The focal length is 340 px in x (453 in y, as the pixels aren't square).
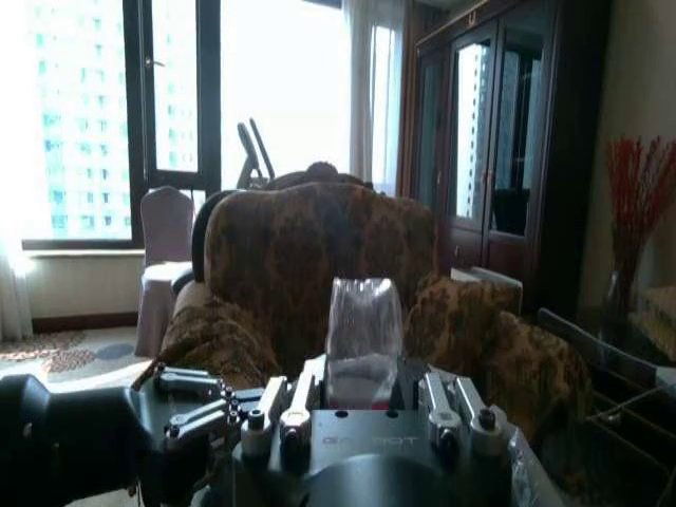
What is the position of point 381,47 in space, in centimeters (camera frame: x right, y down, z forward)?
(42.1, -162.3, 349.1)

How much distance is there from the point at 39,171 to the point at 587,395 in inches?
147.47

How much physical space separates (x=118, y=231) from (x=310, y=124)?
1.897 m

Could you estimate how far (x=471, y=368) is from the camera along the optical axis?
108.4 cm

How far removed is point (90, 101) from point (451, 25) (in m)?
3.020

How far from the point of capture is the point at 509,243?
2.344 m

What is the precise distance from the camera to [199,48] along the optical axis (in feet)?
9.754

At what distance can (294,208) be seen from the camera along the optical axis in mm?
1337

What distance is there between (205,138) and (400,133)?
1918 mm

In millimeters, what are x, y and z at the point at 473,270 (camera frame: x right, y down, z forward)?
(899, 58, 2315)

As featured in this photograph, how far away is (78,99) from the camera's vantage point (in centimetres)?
279.1

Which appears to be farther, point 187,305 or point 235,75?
point 235,75

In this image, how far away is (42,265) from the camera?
290.3cm

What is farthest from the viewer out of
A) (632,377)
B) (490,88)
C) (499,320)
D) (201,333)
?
(490,88)

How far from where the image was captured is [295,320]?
1.298 metres

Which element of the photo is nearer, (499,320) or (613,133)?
(499,320)

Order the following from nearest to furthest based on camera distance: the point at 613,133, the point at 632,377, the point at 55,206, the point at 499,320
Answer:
the point at 499,320 < the point at 632,377 < the point at 613,133 < the point at 55,206

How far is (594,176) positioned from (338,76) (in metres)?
2.288

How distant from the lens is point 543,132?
6.781 ft

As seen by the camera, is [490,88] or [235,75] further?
[235,75]

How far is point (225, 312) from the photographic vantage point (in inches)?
43.47

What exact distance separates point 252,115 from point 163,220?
110.1 centimetres

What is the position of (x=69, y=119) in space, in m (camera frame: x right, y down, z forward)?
(-2.218, -0.856, 2.793)
